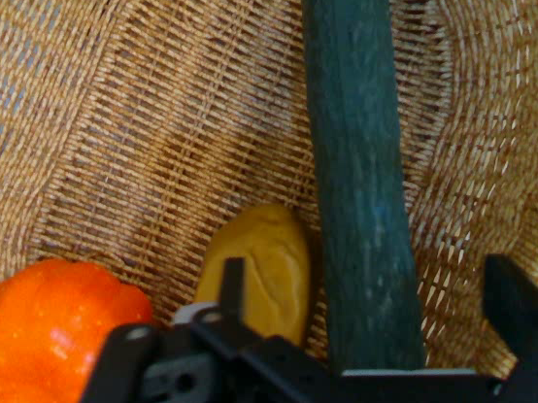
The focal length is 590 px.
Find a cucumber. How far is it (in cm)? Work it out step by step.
Pixel: (370, 275)
Edge pixels: (315, 159), (399, 152)
Span in the image = √((399 - 315)² + (159 - 152)²) = 84 px
Physical span ≈ 3.1 cm
Distance from the camera = focal length · physical span / span in the image = 590 · 3.1 / 84 = 21.8 cm
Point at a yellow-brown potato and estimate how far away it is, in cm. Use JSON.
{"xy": [264, 234], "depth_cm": 24.1}
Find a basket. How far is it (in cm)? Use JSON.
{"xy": [126, 102], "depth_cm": 30.7}
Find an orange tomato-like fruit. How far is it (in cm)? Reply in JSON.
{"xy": [42, 325], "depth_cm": 23.0}
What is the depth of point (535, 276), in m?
0.208
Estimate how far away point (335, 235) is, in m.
0.216
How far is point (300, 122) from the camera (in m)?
0.294
